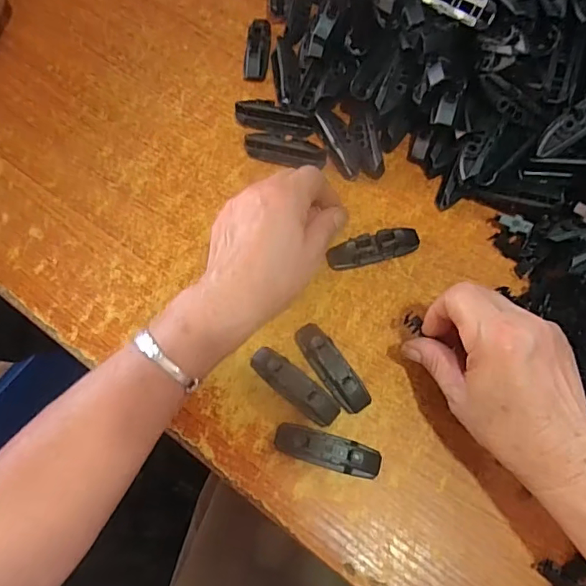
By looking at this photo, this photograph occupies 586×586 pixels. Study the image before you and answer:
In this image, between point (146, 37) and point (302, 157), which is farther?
point (146, 37)

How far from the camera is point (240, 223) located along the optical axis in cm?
33.4

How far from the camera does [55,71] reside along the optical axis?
0.48m

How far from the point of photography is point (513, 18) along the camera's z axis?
1.231 feet

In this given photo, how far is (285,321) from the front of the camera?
386 millimetres

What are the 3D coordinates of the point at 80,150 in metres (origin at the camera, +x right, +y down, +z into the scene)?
(-0.191, -0.128, 0.449)

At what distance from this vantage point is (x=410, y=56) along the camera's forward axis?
425mm

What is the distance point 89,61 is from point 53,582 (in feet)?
1.46

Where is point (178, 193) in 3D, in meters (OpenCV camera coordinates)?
(-0.099, -0.086, 0.431)

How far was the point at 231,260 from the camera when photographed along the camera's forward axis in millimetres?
326

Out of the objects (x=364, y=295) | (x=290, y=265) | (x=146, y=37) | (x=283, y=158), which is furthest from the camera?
(x=146, y=37)

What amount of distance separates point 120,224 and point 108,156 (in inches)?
2.86

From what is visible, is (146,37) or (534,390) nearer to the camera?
(534,390)

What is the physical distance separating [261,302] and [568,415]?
0.608ft

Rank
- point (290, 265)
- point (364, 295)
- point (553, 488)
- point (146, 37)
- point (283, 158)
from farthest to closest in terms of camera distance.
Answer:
point (146, 37) → point (283, 158) → point (364, 295) → point (290, 265) → point (553, 488)

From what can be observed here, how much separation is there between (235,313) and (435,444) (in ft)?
0.55

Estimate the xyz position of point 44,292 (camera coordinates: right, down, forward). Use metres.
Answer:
(-0.197, 0.000, 0.395)

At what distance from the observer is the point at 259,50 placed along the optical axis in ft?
1.53

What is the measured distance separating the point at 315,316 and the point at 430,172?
16.2 centimetres

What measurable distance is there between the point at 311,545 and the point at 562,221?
30.7 centimetres

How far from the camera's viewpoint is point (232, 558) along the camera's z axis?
0.39 m

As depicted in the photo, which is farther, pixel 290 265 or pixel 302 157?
pixel 302 157

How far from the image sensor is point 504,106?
39.7cm
